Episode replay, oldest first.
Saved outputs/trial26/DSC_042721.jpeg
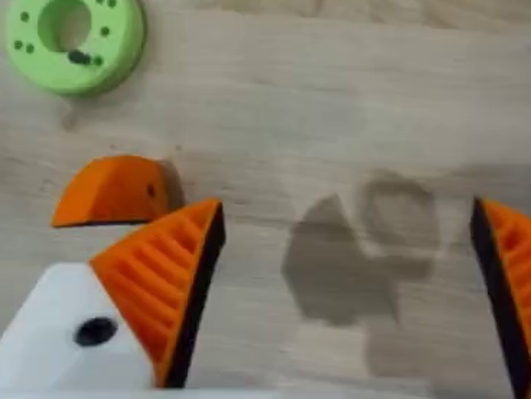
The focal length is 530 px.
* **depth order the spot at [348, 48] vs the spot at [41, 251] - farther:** The spot at [41, 251]
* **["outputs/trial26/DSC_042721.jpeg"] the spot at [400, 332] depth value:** 31.7 centimetres
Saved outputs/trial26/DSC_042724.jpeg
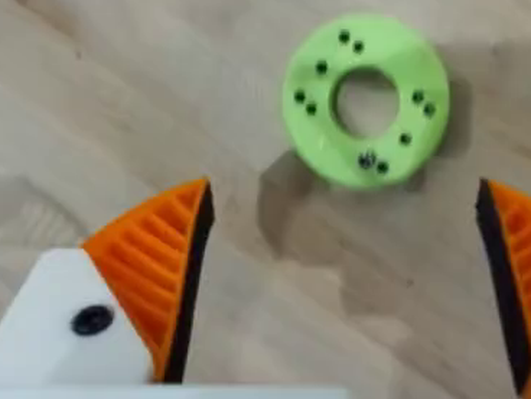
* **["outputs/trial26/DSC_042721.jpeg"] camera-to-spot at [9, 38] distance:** 36.9 centimetres
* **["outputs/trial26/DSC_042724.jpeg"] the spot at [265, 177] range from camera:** 31.5 centimetres
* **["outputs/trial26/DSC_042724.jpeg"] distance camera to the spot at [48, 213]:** 35.5 centimetres
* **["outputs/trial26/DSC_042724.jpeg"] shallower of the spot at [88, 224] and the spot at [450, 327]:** The spot at [450, 327]
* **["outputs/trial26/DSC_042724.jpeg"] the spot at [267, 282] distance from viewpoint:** 32.5 centimetres
